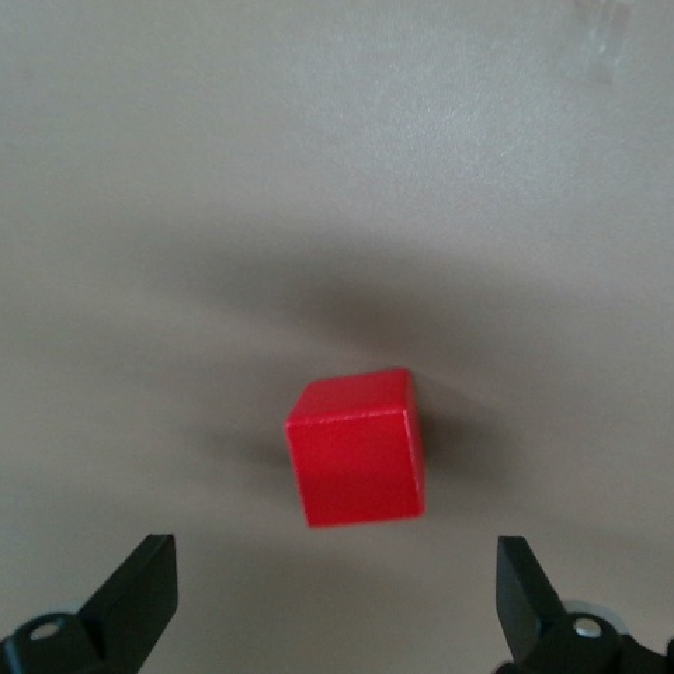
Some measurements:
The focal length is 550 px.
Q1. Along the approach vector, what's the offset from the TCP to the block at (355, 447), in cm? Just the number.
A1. 4.7

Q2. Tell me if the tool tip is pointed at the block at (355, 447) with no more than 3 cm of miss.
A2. yes

